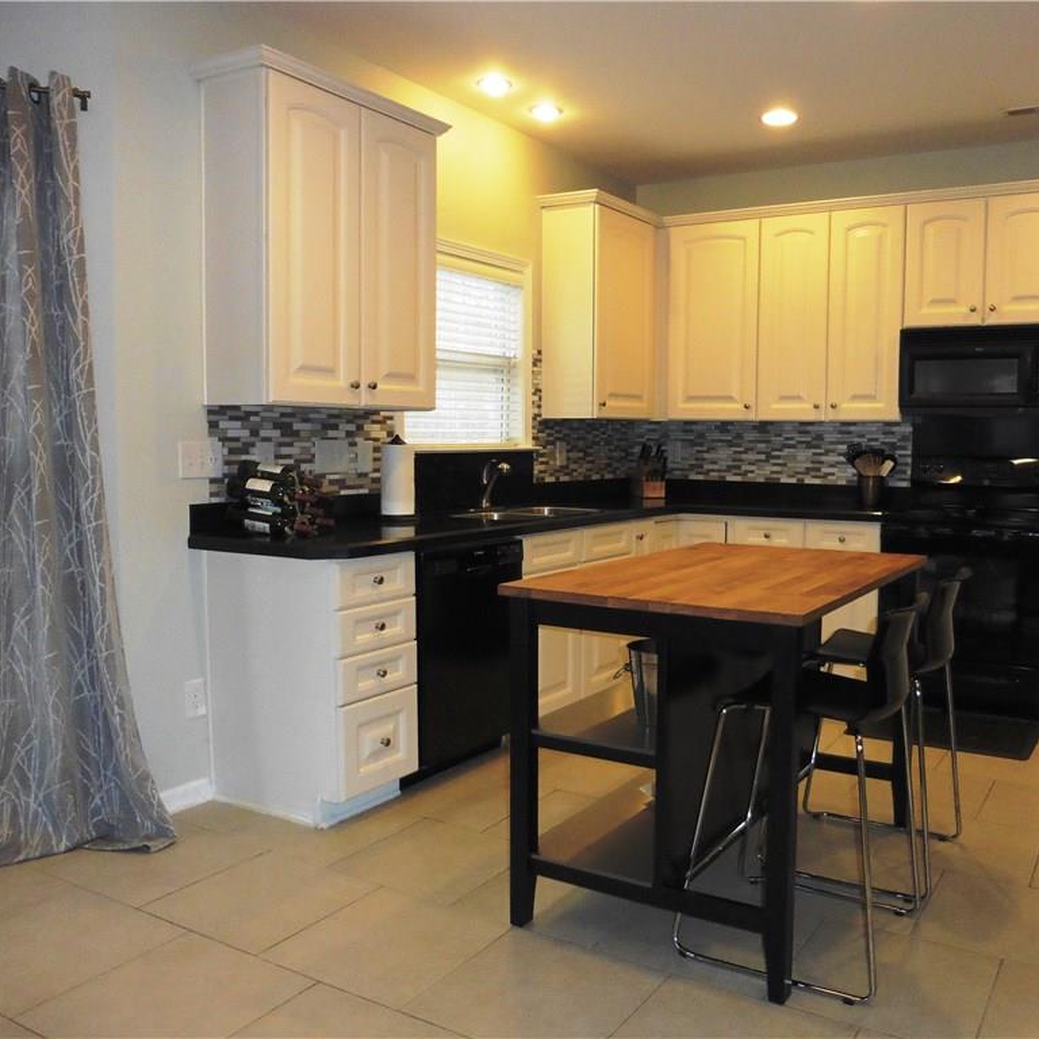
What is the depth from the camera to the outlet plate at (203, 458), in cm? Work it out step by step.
Opposite edges: (176, 458), (223, 458)
Actual size across the line of sight ≈ 15.8 cm
Apparent size = 223 - 176 = 47 px
Focal length ≈ 960 px
Depth = focal length × actual size / apparent size = 960 × 15.8 / 47 = 322.7 cm
